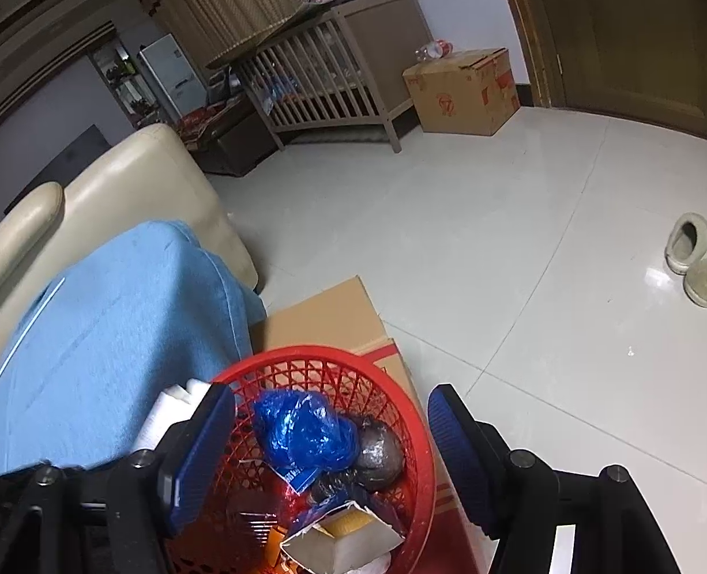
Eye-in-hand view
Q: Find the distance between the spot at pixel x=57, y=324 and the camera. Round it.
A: It's roughly 20 in from the lens.
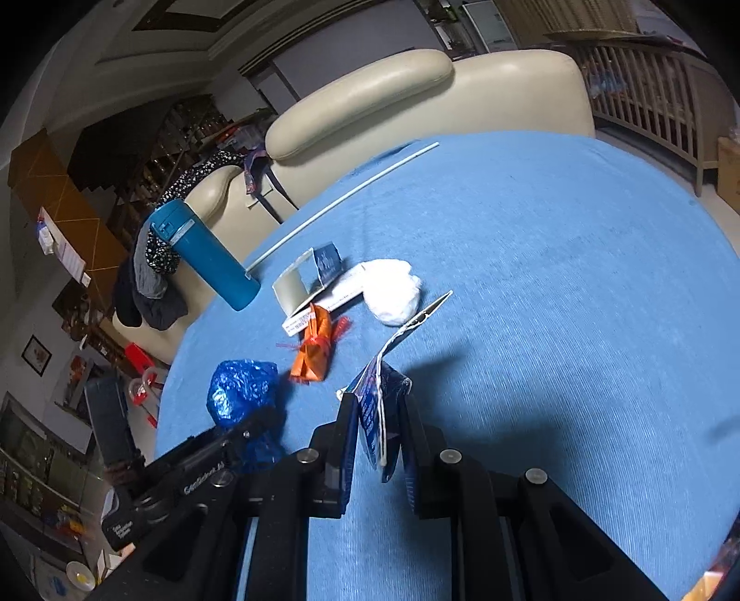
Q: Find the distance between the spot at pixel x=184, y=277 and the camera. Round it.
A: It's roughly 37 in from the lens.
